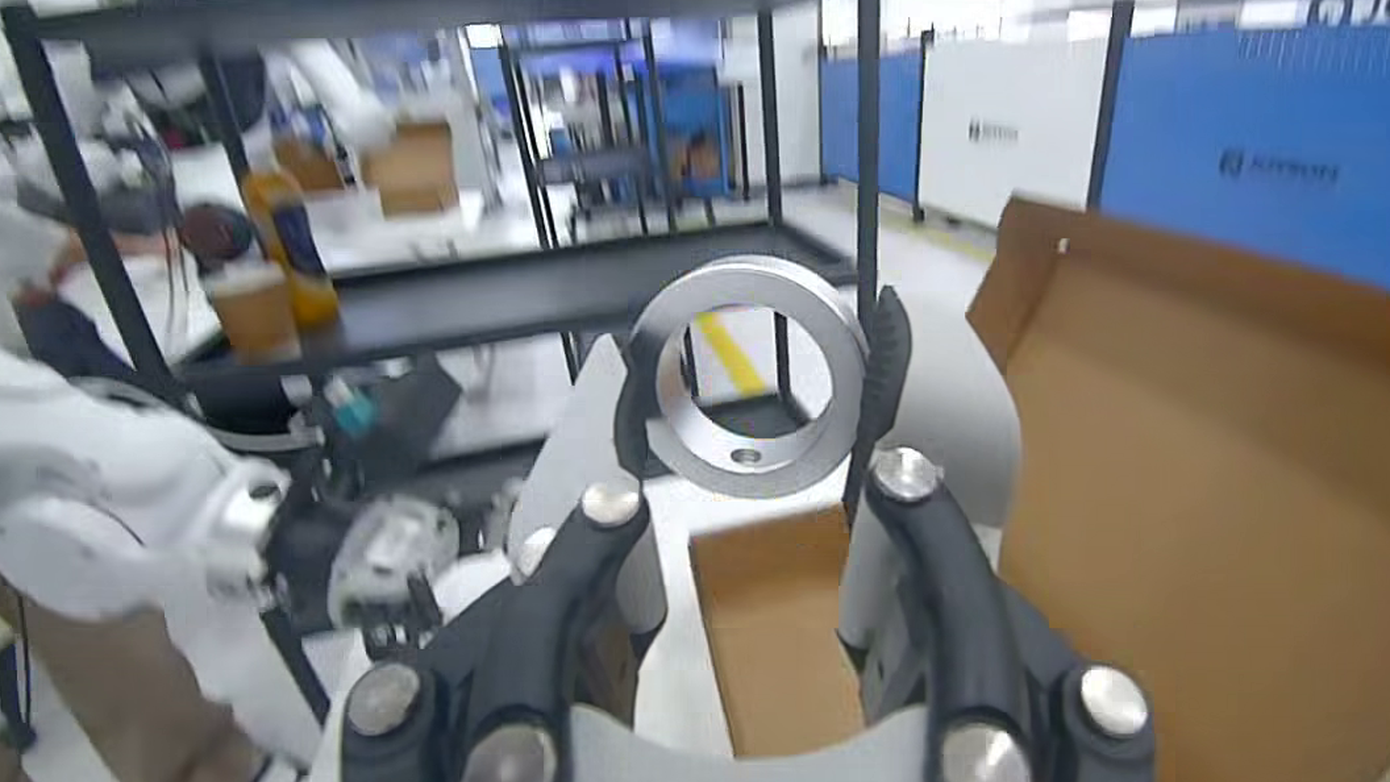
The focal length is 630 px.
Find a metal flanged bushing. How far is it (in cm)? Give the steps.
Pixel: (718, 458)
Edge pixels: (729, 495), (759, 257)
Apparent size = √((759 − 729)² + (495 − 257)²) = 240 px
Actual size ≈ 4.9 cm
Depth = focal length × actual size / apparent size = 630 × 4.9 / 240 = 12.9 cm
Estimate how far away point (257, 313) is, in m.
0.625
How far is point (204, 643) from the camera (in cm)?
110.3
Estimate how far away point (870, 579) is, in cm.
8.7
